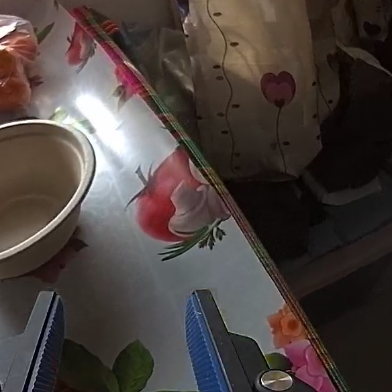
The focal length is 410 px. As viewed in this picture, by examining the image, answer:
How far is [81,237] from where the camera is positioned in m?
0.259

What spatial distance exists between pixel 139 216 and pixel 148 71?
1.509 ft

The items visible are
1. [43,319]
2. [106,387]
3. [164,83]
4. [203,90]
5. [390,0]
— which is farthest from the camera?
[390,0]

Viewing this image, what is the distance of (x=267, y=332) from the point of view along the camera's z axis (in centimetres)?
19.7

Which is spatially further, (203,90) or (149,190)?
(203,90)

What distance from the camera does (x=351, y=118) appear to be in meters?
0.569

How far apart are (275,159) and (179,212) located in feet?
0.855

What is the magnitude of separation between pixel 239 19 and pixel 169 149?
227 mm

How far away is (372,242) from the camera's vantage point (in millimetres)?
622

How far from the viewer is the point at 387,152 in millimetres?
617

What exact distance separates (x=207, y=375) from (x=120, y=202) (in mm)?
197

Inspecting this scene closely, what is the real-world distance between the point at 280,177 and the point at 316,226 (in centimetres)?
15.9

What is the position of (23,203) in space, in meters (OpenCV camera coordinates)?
(-0.125, 0.006, 0.282)

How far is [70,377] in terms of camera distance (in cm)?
19.3

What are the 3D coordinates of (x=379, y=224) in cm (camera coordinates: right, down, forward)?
(30.3, 4.6, 62.9)

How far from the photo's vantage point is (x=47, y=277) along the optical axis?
24.1cm

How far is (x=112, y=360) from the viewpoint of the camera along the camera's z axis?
0.651 ft

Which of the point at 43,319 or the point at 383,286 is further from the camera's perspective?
the point at 383,286

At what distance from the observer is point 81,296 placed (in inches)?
8.97

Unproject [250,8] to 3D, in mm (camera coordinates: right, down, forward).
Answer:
(66, -202, 415)

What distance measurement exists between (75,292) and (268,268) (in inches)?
4.41

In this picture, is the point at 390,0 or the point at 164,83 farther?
the point at 390,0

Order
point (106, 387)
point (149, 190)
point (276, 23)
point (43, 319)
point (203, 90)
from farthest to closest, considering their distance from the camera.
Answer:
point (203, 90), point (276, 23), point (149, 190), point (106, 387), point (43, 319)
